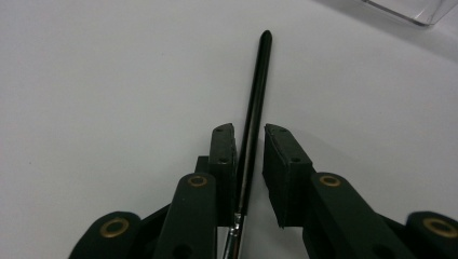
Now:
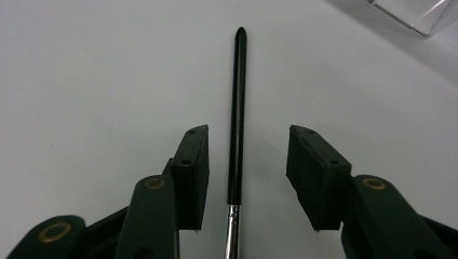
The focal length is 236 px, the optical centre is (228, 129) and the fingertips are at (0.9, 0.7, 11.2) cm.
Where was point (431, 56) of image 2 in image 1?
[438, 45]
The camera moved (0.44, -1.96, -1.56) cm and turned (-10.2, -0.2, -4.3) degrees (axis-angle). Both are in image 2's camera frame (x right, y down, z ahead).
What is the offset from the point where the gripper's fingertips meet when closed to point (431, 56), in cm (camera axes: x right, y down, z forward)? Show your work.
Same point in image 1: (438, 45)
Lens distortion: small
Corrected for the turn = (438, 45) rotated by (10.2, 0.2, 4.3) degrees = (464, 12)
Parallax in y = 12 - 56 = -44 px
Pixels from centre = 12 - 129 = -117 px
Depth = (focal length × move down - pixels from centre × move ahead) / parallax = (236 × (-1.96) - (-117) × (-1.56)) / (-44) = (-462.56 - 182.52) / (-44) = -645.08 / (-44) = 14.7 cm
Right of the camera ≈ 12.8 cm
Down from the camera ≈ -4.6 cm
Offset = (right, down, depth) - fingertips = (12.8, -4.6, 14.7) - (0.9, 0.7, 11.2) = (11.9, -5.3, 3.5) cm
Would closing now pinch that exact spot? no
